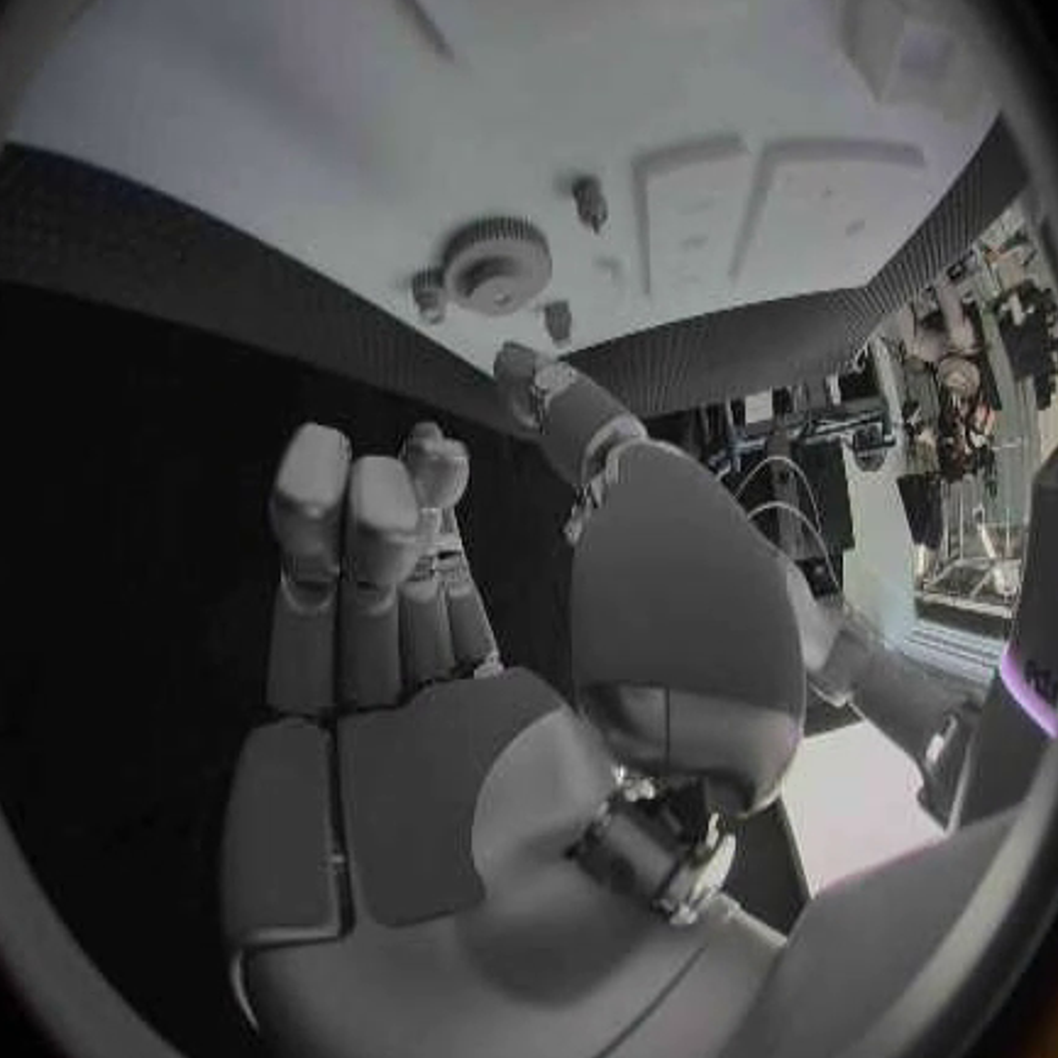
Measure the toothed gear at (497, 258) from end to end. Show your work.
Real size: about 4.5 cm
Edge pixels: (497, 218), (497, 313)
Size in pixels = 313 - 218 = 95 px
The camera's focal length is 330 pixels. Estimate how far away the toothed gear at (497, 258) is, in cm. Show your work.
Distance from the camera = focal length * real size / size in pixels = 330 * 4.5 / 95 = 15.6 cm
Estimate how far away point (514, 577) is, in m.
1.389
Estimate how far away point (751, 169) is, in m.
0.100
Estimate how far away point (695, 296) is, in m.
0.215
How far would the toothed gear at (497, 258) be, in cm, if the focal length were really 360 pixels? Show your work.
Distance from the camera = focal length * real size / size in pixels = 360 * 4.5 / 95 = 17.1 cm
